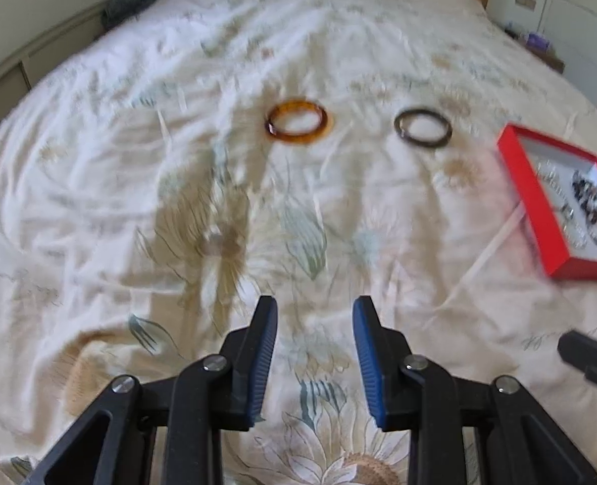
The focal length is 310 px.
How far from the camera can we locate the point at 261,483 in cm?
14.8

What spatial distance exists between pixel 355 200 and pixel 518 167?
0.200m

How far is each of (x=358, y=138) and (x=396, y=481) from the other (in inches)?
13.29

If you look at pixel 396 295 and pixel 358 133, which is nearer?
pixel 396 295

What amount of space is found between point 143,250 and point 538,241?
365mm

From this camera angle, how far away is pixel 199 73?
435 millimetres

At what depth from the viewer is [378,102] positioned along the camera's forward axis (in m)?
0.393

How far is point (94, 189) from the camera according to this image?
0.280 meters

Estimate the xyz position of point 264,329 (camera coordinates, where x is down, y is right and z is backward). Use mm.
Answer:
(30, -12, -102)

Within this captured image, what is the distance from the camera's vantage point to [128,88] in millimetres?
443

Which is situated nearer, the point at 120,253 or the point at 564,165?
the point at 120,253

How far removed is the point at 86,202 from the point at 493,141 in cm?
50.6

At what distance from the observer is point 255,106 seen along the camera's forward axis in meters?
0.357

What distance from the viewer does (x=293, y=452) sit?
0.537 ft

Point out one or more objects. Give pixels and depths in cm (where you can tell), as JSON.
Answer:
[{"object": "small nightstand", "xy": [541, 54], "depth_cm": 112.7}, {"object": "dark bangle", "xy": [422, 127]}, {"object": "red box", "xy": [522, 181], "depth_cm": 27.4}, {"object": "amber bangle", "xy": [297, 123]}]

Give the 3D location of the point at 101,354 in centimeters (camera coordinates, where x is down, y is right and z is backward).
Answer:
(7.7, -13.3, -16.8)

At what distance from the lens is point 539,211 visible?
9.58 inches

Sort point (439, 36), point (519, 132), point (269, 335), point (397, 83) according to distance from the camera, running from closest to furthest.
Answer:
point (269, 335), point (519, 132), point (397, 83), point (439, 36)
